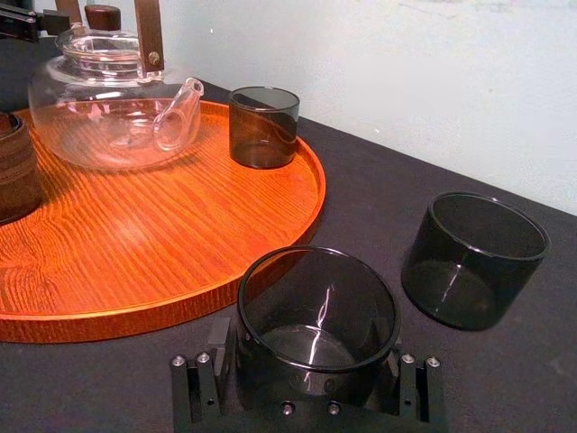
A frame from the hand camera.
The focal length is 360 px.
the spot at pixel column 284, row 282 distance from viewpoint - 7 inches
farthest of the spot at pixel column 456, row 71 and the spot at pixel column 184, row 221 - the spot at pixel column 456, row 71
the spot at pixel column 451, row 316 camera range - 8 inches
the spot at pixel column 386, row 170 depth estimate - 15 inches
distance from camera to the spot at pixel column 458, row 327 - 8 inches
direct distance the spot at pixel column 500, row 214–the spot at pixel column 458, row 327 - 3 inches
